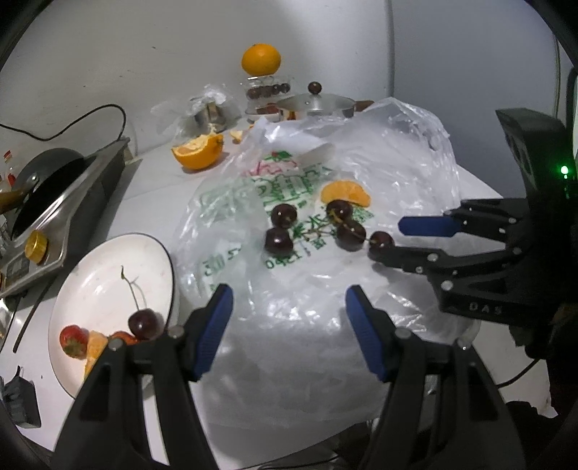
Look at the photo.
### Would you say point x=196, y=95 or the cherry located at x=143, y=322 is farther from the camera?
Comparing the cherry located at x=143, y=322 and point x=196, y=95, the more distant object is point x=196, y=95.

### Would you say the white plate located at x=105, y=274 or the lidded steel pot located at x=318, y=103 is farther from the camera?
Comparing the lidded steel pot located at x=318, y=103 and the white plate located at x=105, y=274, the more distant object is the lidded steel pot.

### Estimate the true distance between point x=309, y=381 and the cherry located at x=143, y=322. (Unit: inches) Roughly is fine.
Point x=309, y=381 and the cherry located at x=143, y=322 sit about 5 in from each other.

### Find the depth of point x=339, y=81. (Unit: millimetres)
Measured from the camera, point x=339, y=81 is 633 mm away.

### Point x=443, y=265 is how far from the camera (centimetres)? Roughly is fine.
From where the picture was taken, point x=443, y=265 is about 11 cm away.

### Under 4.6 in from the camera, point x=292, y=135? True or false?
False

